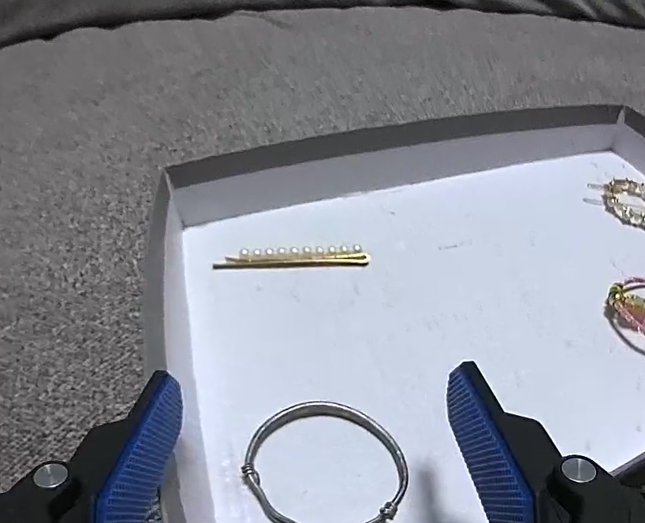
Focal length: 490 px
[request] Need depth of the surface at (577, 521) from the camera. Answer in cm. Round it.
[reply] Estimated at 6 centimetres.
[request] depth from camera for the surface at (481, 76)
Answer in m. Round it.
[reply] Its depth is about 0.40 metres.
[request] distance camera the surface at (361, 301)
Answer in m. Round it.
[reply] Its depth is about 0.20 metres.
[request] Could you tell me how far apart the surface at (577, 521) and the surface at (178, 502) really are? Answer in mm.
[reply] Straight line: 91 millimetres.
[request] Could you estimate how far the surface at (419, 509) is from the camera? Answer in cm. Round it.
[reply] Maybe 13 centimetres.
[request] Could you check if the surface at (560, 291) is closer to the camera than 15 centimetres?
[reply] No
